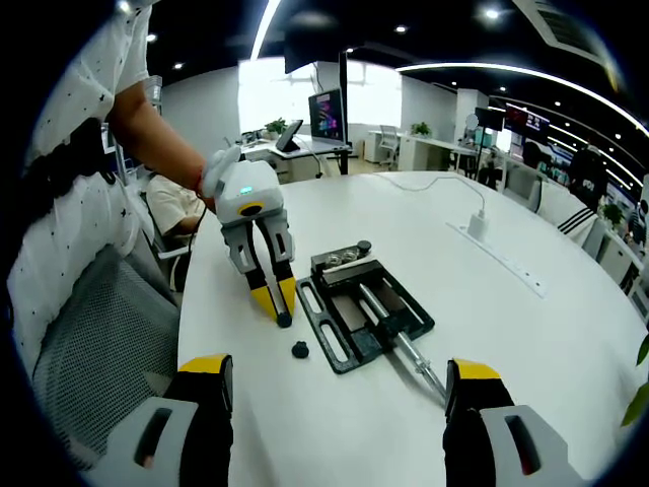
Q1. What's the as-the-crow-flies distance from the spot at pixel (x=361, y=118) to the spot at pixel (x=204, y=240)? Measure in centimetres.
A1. My estimate is 464 cm.

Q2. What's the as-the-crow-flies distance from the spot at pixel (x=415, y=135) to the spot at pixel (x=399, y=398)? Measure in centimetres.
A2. My estimate is 415 cm.

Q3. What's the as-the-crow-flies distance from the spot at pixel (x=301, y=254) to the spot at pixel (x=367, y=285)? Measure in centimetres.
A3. My estimate is 15 cm.

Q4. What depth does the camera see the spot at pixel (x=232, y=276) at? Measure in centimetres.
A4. Maybe 32 cm.

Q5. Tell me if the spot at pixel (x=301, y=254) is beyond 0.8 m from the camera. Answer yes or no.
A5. No.

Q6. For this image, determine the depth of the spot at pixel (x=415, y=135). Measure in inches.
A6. Somewhere near 129 in.

